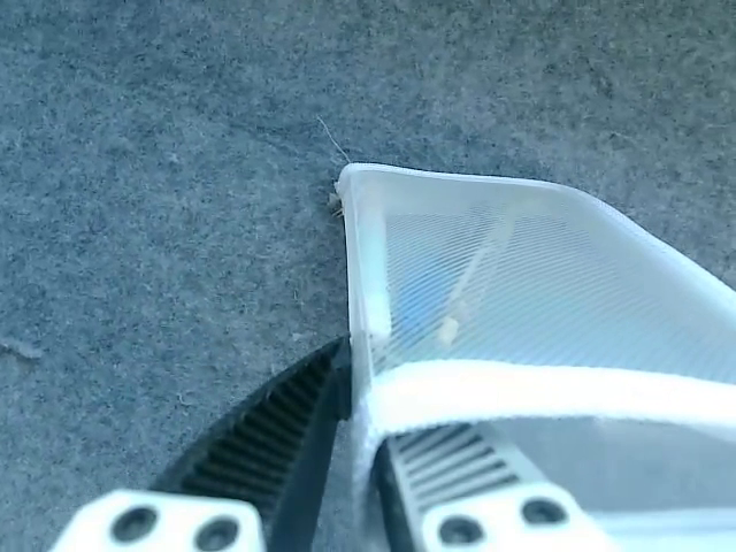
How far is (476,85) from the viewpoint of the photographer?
0.294 m

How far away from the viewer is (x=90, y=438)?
28.9cm

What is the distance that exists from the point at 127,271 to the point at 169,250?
0.027 meters

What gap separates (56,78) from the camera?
0.914 feet

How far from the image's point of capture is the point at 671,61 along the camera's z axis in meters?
0.293

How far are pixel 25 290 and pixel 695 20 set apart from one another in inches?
15.95

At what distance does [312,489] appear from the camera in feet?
0.327

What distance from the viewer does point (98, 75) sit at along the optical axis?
0.280 m

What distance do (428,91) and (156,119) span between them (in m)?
0.150

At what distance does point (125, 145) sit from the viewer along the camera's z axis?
11.37 inches

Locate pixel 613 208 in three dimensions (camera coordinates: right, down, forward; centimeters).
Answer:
(13.5, -3.8, 29.0)

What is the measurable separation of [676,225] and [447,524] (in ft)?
0.909

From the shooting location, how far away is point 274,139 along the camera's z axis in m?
0.289

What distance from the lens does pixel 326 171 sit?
292 mm

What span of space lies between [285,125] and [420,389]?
222 mm

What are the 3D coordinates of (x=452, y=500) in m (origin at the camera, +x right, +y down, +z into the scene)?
(0.013, 0.034, 0.081)

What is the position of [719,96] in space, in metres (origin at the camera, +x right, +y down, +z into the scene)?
(0.197, -0.103, 0.293)

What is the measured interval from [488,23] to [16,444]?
13.68 inches
